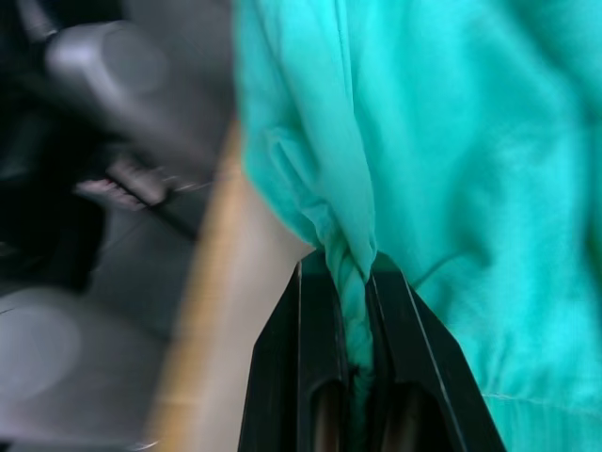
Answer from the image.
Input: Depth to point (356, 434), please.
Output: Approximately 6.4 centimeters
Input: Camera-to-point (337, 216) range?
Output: Approximately 8.1 centimeters
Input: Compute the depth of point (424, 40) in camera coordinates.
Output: Approximately 10.4 centimeters
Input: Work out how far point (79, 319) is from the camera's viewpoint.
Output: Approximately 27.9 centimeters
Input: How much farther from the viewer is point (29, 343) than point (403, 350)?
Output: Approximately 18.7 centimeters
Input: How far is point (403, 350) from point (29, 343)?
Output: Approximately 28.3 centimeters
